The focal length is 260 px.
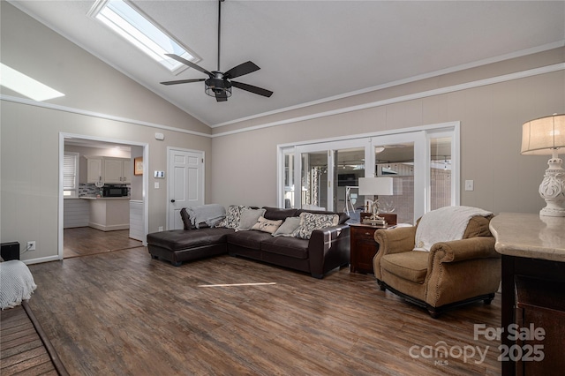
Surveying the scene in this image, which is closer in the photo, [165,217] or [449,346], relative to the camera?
[449,346]

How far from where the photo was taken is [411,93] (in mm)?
3717

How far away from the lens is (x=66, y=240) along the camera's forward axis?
5926mm

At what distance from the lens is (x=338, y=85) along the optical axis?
4.20m

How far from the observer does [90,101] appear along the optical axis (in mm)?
4699

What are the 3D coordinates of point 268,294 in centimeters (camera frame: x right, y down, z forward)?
(-16, 123, 299)

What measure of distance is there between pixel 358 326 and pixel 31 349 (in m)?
2.24

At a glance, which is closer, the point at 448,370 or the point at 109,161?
the point at 448,370

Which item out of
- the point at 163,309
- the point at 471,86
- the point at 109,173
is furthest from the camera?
the point at 109,173

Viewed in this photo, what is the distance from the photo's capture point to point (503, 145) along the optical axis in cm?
307

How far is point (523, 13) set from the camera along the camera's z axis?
2562 mm

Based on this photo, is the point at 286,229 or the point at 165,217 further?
the point at 165,217

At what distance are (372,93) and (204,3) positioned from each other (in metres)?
2.66

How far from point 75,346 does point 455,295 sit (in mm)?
3247

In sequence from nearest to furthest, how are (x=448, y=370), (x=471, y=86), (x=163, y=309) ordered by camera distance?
(x=448, y=370) → (x=163, y=309) → (x=471, y=86)

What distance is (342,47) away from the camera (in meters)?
3.42

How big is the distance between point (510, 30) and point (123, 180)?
375 inches

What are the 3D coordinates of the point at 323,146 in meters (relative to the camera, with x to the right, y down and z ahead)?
(0.75, -0.75, 4.75)

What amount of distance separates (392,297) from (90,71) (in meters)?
6.03

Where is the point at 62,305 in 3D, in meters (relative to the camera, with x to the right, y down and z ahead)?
(-2.28, 1.22, 2.68)

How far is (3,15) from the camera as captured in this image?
12.5 ft

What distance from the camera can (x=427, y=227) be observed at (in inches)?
121

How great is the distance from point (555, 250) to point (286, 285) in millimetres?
2676
